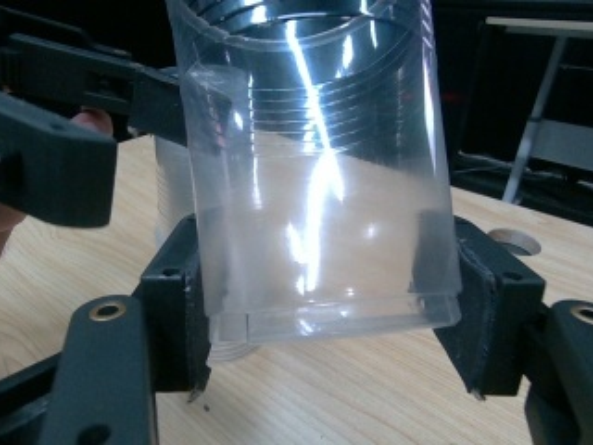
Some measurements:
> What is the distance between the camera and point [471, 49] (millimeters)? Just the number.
1510
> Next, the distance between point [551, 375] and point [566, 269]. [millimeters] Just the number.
374
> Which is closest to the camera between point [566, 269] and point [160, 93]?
point [160, 93]
